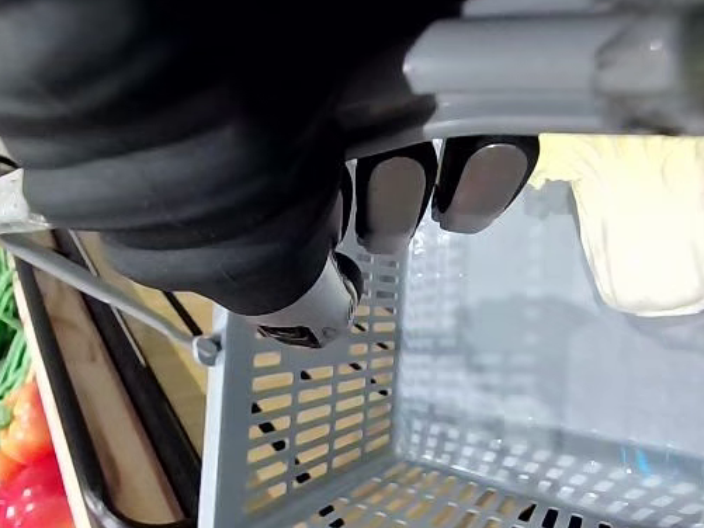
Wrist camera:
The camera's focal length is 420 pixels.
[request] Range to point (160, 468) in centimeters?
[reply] Approximately 37.8 centimetres
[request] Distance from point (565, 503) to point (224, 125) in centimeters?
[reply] Approximately 33.5 centimetres
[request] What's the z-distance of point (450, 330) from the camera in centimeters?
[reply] Approximately 36.6 centimetres
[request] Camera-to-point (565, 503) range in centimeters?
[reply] Approximately 28.7 centimetres
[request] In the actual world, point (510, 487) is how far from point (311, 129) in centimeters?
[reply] Approximately 32.5 centimetres
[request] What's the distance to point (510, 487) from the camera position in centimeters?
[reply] Approximately 30.4 centimetres
